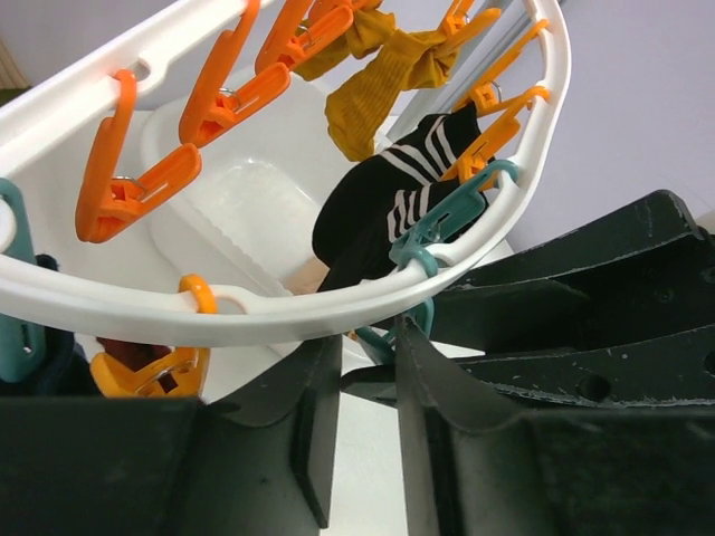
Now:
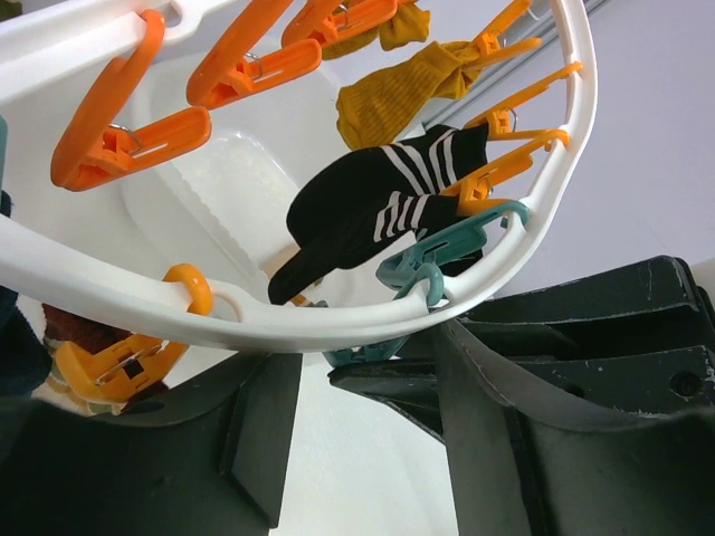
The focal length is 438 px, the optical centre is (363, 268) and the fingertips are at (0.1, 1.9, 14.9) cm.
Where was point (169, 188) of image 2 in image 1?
[185, 221]
